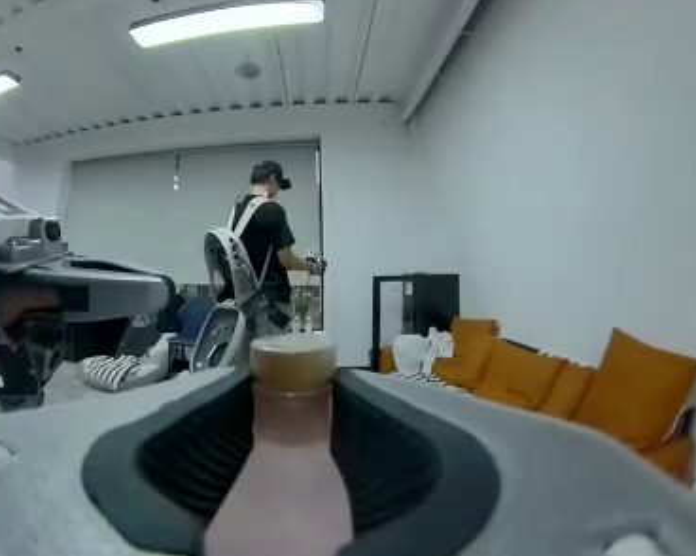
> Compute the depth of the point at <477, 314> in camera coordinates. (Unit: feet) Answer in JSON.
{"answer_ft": 7.3}
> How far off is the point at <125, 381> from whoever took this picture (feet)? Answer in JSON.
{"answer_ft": 6.9}
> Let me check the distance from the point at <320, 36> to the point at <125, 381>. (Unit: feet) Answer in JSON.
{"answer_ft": 11.6}
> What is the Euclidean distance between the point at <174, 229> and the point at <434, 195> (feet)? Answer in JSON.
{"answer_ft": 10.1}
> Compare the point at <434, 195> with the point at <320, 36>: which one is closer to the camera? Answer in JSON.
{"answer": "point at <320, 36>"}
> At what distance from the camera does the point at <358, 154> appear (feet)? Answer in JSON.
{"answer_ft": 10.3}
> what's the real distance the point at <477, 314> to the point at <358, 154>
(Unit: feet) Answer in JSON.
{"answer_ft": 6.9}
